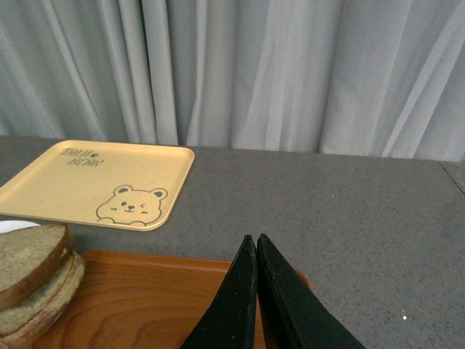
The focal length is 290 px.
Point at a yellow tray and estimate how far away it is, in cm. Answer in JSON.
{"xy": [121, 185], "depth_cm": 51.5}
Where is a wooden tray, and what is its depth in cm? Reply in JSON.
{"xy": [139, 301], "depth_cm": 33.4}
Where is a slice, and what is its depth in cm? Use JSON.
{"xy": [34, 252], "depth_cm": 28.4}
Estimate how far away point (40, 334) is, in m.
0.26
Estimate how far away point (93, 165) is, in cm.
57.1
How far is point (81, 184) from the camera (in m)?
0.52
